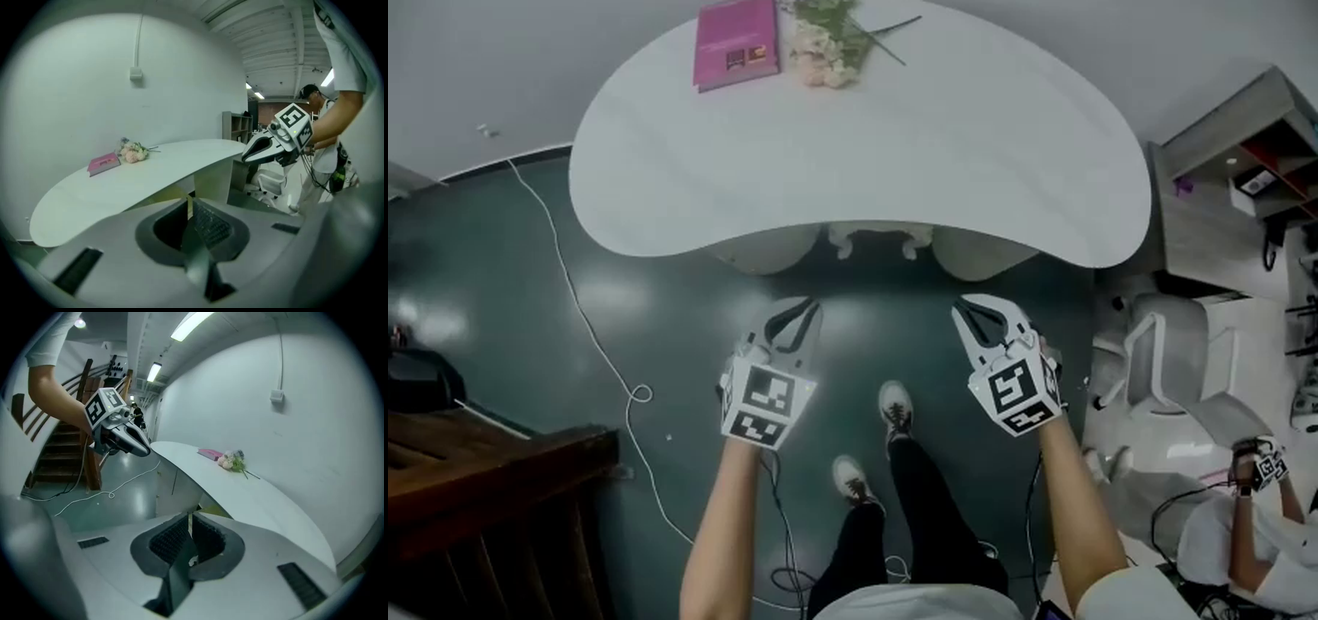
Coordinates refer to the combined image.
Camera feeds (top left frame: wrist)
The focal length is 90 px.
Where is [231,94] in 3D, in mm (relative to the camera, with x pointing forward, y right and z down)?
(1122, 569, -878)

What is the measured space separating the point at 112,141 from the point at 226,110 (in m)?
1.270

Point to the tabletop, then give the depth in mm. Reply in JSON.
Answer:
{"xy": [150, 174], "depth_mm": 289}

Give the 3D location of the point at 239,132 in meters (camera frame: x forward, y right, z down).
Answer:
(1.412, 0.792, -0.367)

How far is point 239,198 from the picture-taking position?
3.233ft

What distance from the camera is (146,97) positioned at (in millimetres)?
552

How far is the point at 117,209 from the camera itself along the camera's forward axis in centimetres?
14.9

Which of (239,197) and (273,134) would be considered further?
(239,197)

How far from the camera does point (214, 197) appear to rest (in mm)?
615

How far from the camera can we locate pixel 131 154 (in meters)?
0.382

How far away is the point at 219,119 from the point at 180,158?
0.904 m

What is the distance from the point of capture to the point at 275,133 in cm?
18.3

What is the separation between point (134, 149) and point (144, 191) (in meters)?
0.267

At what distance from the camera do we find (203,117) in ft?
2.992

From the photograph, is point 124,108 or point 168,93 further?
point 168,93

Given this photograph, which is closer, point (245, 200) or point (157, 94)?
point (157, 94)

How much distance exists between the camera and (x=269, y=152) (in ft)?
0.590

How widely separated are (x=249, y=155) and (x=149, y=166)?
0.356m
